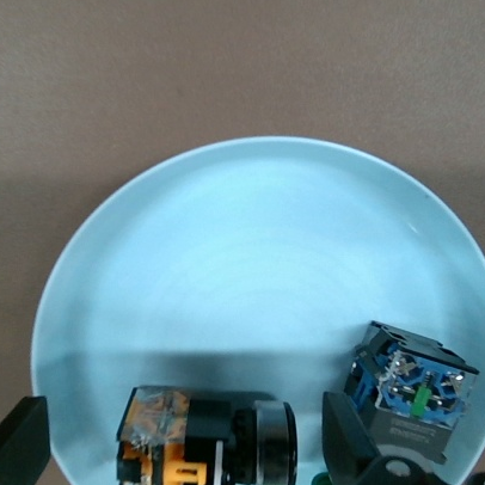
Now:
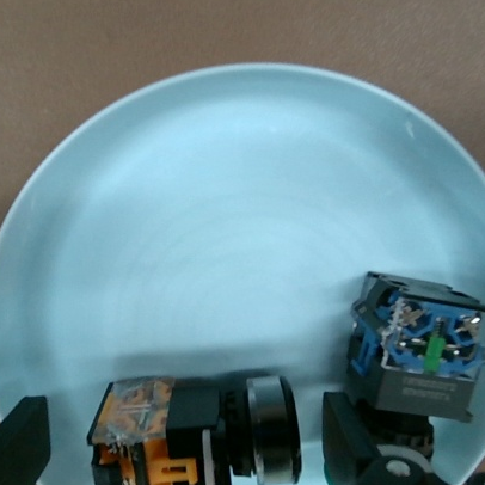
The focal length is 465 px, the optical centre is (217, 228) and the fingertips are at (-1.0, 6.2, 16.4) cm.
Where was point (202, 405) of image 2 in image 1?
[216, 419]
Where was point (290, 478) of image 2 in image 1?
out of view
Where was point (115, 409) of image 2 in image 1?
[139, 412]
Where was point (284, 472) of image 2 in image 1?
out of view
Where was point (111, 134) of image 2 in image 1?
[170, 177]
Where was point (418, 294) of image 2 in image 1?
[414, 349]
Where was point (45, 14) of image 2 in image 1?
[127, 66]
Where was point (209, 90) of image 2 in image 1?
[259, 151]
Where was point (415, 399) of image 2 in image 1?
[399, 438]
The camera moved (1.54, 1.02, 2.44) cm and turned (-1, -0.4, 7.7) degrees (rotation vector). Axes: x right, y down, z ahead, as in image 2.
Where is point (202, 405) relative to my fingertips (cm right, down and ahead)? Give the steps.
Same point in image 1: (216, 419)
Lens distortion: small
Corrected for the turn = (216, 419) rotated by (1, 0.4, -7.7) degrees = (244, 408)
Disparity in x = 244 - 202 = 42 px
Pixels from centre = 244 - 217 = 27 px
Depth = (focal length × move right - pixels from centre × move ahead) / disparity = (465 × 1.54 - 27 × 2.44) / 42 = (716.1 - 65.88) / 42 = 650.22 / 42 = 15.5 cm
Right of the camera = (x - centre x) × depth / focal length = (202 - 217) × 15.5 / 465 = -0.5 cm
Down from the camera = (y - centre y) × depth / focal length = (405 - 228) × 15.5 / 465 = 5.9 cm
From the fingertips = (right, down, depth) - fingertips = (-0.5, 5.9, 15.5) - (-1.0, 6.2, 16.4) = (0.5, -0.3, -0.9) cm
Is that point where the fingertips would close? yes
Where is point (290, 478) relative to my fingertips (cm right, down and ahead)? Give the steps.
Same point in image 1: out of view, so can't triangulate
Depth ≈ 14.9 cm
Right of the camera = (x - centre x) × depth / focal length = (290 - 217) × 14.9 / 465 = 2.3 cm
Down from the camera = (y - centre y) × depth / focal length = (478 - 228) × 14.9 / 465 = 8.0 cm
From the fingertips = (right, down, depth) - fingertips = (2.3, 8.0, 14.9) - (-1.0, 6.2, 16.4) = (3.3, 1.8, -1.5) cm
Is that point where the fingertips would close? maybe
